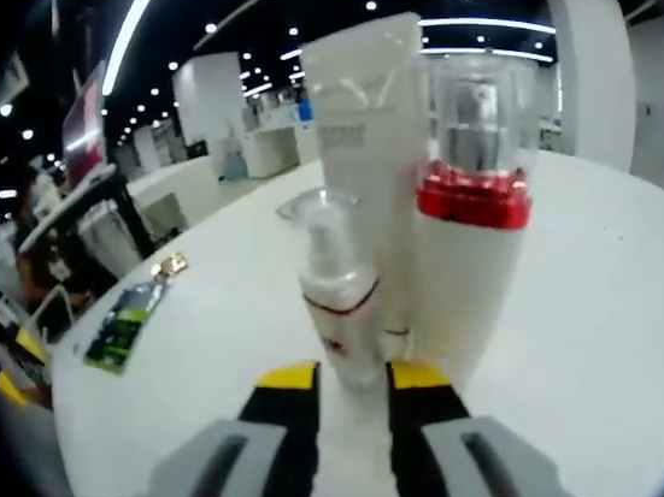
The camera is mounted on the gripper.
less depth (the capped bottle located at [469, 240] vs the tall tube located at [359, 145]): The capped bottle
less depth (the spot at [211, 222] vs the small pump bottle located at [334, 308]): The small pump bottle located at [334, 308]
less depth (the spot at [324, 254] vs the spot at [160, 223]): The spot at [324, 254]
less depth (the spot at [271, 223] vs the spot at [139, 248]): The spot at [271, 223]
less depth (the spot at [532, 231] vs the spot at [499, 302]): The spot at [499, 302]
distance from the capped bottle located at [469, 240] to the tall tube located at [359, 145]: 5.2 centimeters
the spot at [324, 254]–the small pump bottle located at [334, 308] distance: 2.2 centimeters
